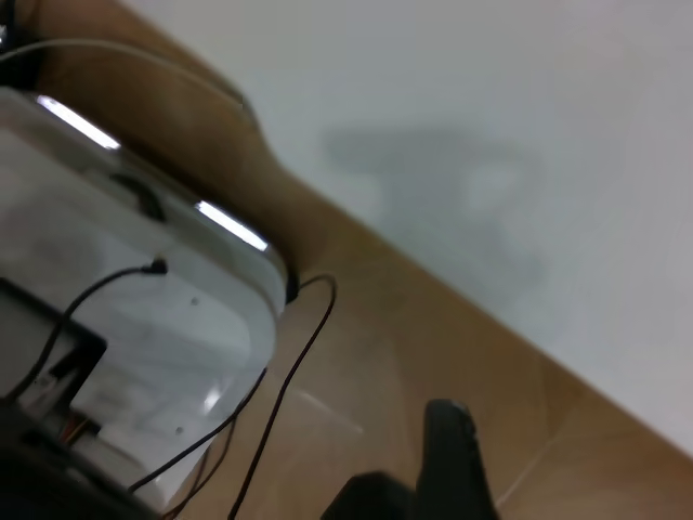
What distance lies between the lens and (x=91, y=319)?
43.4cm

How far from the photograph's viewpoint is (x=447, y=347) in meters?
0.459

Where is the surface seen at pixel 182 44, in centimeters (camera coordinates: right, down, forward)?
(-9.7, -13.5, 40.7)

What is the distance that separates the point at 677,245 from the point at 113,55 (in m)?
0.382

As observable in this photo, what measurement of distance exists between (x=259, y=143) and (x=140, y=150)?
7.6 cm

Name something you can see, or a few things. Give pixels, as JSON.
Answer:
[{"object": "white box", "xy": [130, 304]}]

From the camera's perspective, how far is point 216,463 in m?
0.482

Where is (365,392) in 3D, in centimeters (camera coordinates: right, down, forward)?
(1.8, 9.1, 46.9)

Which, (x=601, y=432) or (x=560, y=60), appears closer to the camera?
(x=560, y=60)

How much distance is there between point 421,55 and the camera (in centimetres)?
41.0

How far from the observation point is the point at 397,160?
424 mm

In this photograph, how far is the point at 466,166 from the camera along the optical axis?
1.397 feet

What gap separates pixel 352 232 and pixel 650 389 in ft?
0.777

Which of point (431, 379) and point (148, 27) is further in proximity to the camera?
point (431, 379)

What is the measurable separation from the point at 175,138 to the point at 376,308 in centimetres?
17.3

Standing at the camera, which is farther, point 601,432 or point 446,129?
point 601,432

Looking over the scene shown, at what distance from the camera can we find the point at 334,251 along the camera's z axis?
17.31 inches

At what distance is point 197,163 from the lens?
42.4 cm
